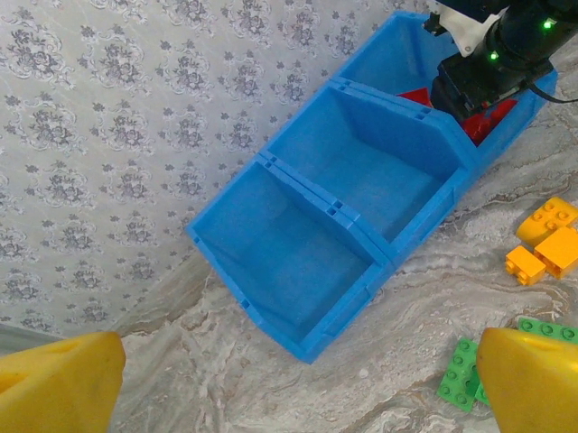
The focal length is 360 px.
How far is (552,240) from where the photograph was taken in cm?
35.9

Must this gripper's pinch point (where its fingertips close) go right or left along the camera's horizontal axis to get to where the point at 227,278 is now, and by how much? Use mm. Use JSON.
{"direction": "left", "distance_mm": 81}

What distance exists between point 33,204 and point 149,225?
16.0 cm

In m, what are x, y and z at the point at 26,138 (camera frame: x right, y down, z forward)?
(-0.326, -0.096, 0.428)

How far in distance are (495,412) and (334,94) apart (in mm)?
491

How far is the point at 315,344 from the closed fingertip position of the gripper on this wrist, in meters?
0.32

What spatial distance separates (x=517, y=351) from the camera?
0.08m

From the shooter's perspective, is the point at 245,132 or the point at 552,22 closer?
the point at 552,22

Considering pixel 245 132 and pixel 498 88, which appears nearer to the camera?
pixel 498 88

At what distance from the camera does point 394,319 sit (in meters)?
0.42

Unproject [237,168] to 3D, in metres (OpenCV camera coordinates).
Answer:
(-0.097, -0.084, 0.609)

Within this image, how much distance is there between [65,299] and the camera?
0.58 m

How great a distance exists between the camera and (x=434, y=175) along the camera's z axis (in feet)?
1.59

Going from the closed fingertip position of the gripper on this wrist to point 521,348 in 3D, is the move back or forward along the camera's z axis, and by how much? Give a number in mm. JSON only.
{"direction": "back", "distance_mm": 17}

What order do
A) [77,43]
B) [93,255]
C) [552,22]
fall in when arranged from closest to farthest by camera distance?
[552,22]
[77,43]
[93,255]

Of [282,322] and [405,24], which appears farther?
[405,24]

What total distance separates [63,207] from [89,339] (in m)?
0.50

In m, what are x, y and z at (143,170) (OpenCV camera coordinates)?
(-0.224, -0.070, 0.526)

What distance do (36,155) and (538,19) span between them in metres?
0.55

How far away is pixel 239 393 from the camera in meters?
0.47

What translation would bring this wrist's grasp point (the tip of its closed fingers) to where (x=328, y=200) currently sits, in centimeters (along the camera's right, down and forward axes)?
(3.9, -5.4, 31.9)

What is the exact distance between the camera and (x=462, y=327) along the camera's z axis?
1.265 feet

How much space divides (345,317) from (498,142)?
27.6 cm

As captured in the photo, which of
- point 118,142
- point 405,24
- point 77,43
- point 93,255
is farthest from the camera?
point 93,255

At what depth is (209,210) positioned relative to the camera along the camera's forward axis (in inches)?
19.73

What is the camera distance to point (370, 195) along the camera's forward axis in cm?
52.4

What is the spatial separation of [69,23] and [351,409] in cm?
53.4
